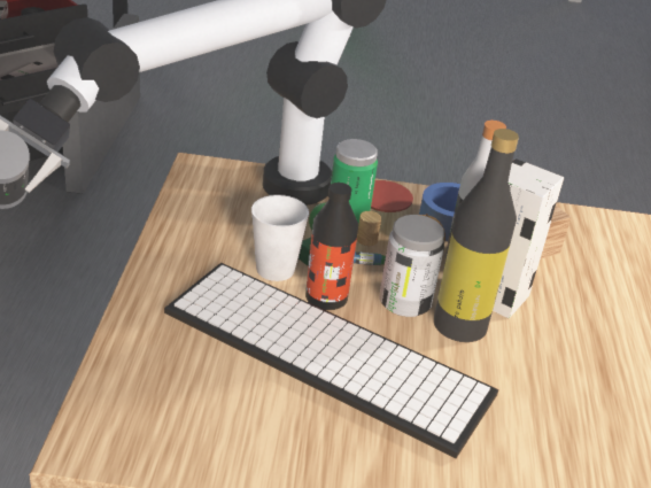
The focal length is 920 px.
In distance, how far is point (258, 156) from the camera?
295.1 cm

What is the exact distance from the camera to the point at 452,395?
1145 mm

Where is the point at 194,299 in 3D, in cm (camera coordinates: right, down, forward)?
(-17.9, 7.5, 124.7)

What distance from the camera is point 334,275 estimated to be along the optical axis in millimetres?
1247

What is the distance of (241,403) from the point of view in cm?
112.0

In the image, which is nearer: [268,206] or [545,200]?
[545,200]

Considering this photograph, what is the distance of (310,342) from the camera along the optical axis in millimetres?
1203

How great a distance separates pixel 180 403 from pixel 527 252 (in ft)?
1.640

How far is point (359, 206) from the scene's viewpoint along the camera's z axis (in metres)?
1.429

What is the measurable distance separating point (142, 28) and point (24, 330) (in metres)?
1.139

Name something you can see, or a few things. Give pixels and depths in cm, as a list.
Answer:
- jar (411, 265): 123.0 cm
- marker (369, 258): 136.8 cm
- coaster (390, 196): 153.4 cm
- keyboard (336, 357): 118.0 cm

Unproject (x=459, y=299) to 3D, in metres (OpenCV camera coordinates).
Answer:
(0.177, 0.073, 1.218)

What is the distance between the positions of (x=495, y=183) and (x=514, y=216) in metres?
0.059

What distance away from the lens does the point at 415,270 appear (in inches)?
48.56

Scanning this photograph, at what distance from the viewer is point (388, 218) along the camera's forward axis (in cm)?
148.7

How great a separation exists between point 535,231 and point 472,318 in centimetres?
14.3

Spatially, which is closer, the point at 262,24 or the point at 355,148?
the point at 262,24
